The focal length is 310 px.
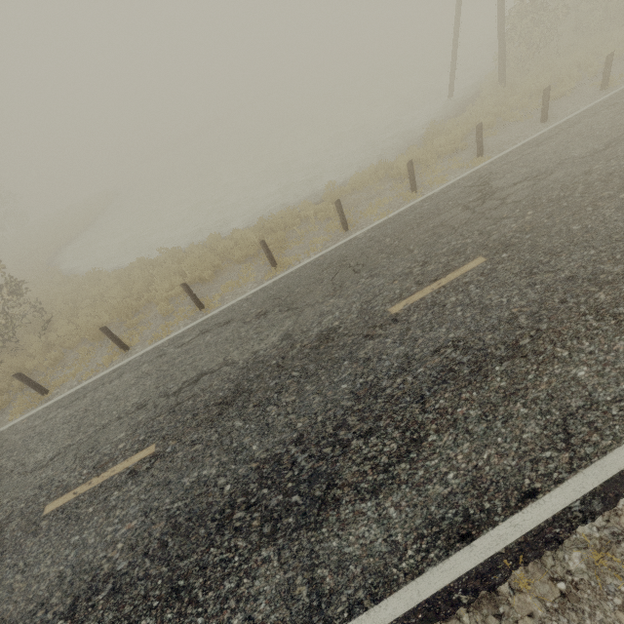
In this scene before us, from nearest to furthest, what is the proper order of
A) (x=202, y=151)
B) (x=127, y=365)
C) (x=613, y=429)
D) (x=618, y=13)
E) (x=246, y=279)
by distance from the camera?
1. (x=613, y=429)
2. (x=127, y=365)
3. (x=246, y=279)
4. (x=618, y=13)
5. (x=202, y=151)

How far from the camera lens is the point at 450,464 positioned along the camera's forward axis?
396cm

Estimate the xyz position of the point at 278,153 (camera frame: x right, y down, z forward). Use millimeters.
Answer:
(-2566, -12084, 23797)

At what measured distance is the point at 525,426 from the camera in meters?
3.98

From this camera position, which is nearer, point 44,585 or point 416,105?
point 44,585

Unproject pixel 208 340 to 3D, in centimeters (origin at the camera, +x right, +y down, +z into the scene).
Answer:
(-261, 72, 784)

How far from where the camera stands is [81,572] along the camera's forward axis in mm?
4605

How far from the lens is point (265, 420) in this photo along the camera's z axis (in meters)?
5.38

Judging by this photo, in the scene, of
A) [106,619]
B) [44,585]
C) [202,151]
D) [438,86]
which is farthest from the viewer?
[202,151]

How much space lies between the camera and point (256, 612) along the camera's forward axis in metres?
3.59

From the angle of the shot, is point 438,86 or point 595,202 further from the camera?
point 438,86

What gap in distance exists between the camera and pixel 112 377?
325 inches

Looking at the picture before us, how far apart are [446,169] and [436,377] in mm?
8600

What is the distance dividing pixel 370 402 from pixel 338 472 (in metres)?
1.14

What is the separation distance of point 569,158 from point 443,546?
9.34 m

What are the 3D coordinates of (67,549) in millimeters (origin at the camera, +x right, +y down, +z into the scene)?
(-3880, 3772, 4957)

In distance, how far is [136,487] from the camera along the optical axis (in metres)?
5.35

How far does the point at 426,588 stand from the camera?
129 inches

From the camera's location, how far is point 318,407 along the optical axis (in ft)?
17.1

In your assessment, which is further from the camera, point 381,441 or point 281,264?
point 281,264
